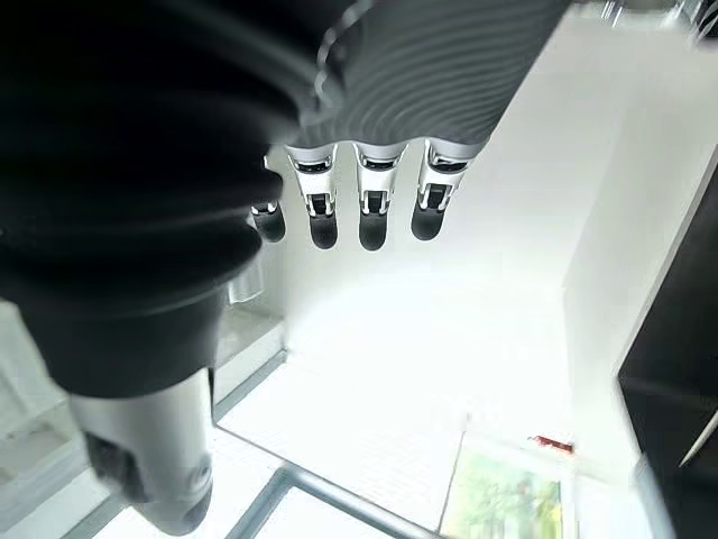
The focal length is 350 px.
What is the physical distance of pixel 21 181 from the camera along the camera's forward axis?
4.6 centimetres

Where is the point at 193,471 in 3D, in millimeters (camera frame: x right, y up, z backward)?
(-35, -42, -81)

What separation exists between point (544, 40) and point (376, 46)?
36 mm

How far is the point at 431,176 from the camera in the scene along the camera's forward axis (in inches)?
5.89

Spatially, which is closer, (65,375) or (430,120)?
(65,375)

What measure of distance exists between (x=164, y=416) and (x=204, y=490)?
3.2cm

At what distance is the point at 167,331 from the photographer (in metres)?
0.061

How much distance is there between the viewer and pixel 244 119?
56 millimetres

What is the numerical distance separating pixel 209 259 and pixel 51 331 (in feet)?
0.090

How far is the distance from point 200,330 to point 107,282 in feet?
0.066

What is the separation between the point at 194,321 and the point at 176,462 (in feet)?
0.113

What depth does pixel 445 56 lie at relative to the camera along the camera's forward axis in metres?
0.066

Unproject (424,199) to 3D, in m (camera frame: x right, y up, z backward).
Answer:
(0.038, 0.043, -0.167)

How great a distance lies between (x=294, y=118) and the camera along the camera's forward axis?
0.066 meters

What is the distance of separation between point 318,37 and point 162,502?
0.328 ft

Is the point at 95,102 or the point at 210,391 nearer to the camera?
the point at 95,102

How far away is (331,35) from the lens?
57 millimetres

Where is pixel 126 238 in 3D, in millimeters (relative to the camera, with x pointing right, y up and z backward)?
(-32, 7, -52)

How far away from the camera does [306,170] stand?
14.3 centimetres

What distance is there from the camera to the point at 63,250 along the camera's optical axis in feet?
0.165

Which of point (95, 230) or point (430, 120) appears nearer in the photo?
point (95, 230)
